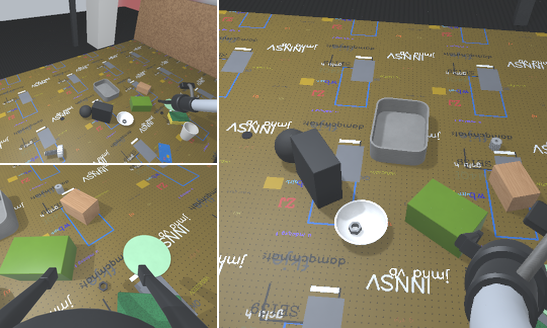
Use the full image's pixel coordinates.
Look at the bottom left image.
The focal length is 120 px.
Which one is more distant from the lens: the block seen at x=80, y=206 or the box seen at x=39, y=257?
The block lies farther out.
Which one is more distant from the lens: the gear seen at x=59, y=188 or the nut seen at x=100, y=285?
The gear lies farther out.
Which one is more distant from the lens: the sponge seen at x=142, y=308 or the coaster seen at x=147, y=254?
The coaster lies farther out.
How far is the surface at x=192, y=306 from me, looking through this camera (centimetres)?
I'd estimate 20.3 cm.
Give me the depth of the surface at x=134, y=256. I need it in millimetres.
250 mm or so.
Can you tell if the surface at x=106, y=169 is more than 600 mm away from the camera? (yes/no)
no
